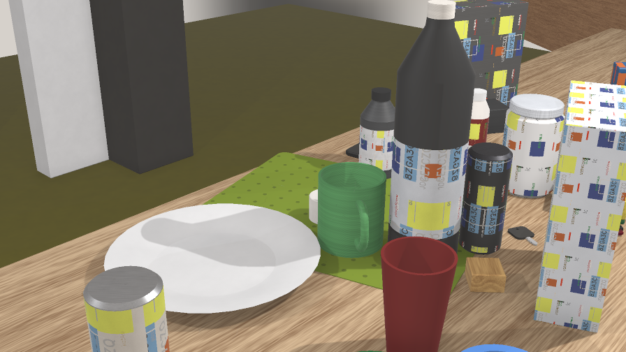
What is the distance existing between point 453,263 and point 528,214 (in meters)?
0.383

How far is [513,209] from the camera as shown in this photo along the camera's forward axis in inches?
39.35

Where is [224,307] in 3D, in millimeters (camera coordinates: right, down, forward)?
(-94, 140, 744)

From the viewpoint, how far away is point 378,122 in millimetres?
1051

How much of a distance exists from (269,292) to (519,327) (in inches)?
10.67

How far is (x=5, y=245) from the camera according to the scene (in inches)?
103.34

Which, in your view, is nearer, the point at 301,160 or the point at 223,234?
the point at 223,234

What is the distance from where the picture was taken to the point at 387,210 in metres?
0.992

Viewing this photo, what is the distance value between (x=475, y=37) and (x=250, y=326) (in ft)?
2.469

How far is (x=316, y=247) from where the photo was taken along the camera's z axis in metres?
0.857

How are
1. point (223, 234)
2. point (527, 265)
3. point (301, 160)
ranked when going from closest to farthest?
1. point (527, 265)
2. point (223, 234)
3. point (301, 160)

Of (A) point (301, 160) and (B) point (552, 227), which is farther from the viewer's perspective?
(A) point (301, 160)

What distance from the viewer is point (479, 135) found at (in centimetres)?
117.6

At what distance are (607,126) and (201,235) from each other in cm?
50.8

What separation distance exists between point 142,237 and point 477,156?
1.401 feet

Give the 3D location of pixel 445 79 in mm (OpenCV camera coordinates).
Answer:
(143, -104, 756)

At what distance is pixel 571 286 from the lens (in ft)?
2.386

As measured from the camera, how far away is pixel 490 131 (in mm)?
1277

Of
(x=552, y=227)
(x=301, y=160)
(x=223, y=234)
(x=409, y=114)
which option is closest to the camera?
(x=552, y=227)

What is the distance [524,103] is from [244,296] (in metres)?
0.498

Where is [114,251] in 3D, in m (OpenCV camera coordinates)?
(-0.240, 0.091, 0.849)

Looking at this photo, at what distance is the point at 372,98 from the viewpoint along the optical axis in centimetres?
106.0

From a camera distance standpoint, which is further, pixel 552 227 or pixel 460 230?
pixel 460 230
